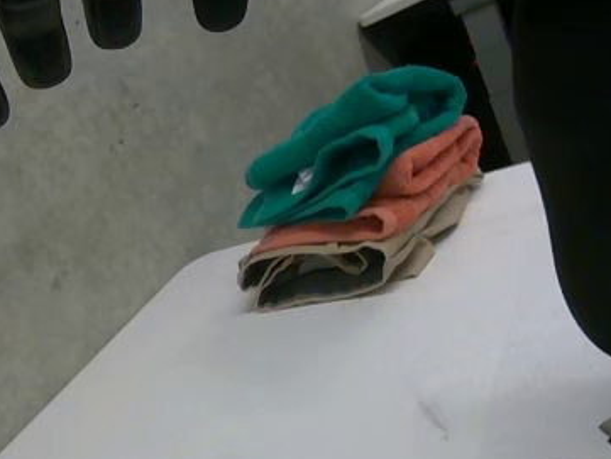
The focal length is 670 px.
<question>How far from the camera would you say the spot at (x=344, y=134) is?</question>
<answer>About 63.8 centimetres</answer>
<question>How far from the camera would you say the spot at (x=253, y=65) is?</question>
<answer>About 131.1 centimetres</answer>
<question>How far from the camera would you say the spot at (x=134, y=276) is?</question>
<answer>About 92.8 centimetres</answer>
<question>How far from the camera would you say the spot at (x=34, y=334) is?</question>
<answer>About 76.9 centimetres</answer>
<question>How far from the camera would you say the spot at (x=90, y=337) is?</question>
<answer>About 83.9 centimetres</answer>
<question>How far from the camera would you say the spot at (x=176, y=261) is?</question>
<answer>About 101.0 centimetres</answer>
